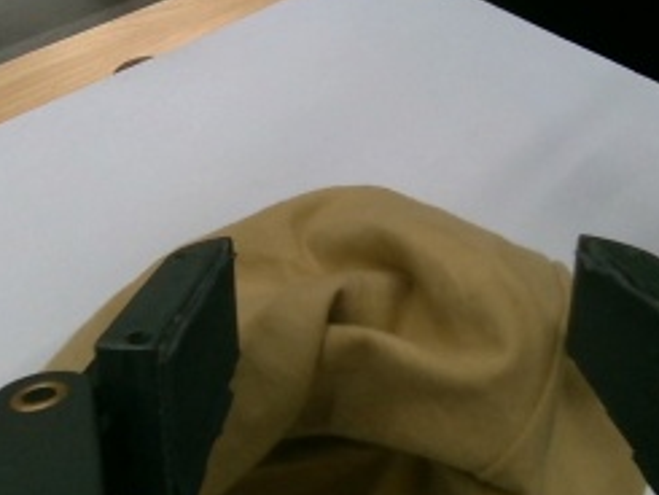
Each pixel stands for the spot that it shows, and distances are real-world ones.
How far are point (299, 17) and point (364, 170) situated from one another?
178mm

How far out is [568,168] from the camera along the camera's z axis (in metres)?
0.355

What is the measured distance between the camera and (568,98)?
401 mm

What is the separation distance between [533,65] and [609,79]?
0.179ft

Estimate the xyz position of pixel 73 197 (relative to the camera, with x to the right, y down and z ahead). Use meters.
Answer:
(-0.142, -0.028, 0.328)

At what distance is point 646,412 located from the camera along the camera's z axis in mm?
79

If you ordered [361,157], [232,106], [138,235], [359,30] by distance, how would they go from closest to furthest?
[138,235]
[361,157]
[232,106]
[359,30]

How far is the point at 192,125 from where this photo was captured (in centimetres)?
37.0

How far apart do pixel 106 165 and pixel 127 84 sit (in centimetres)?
7.9

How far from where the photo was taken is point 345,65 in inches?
16.38

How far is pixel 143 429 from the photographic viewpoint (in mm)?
70

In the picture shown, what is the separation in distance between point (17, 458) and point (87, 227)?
0.909ft

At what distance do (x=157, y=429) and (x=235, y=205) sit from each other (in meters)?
0.265

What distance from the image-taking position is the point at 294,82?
40.2 cm

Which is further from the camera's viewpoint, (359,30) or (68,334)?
(359,30)

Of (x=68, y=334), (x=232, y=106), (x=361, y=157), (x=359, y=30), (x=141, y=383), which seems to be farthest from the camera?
(x=359, y=30)

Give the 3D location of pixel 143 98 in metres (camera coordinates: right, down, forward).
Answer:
(-0.122, -0.098, 0.386)

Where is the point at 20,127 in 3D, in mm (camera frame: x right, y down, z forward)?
(-191, -74, 363)

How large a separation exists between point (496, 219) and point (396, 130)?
0.091 meters

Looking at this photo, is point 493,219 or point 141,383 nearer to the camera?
point 141,383

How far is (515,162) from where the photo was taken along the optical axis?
0.357 meters

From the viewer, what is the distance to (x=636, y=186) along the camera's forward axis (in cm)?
34.6
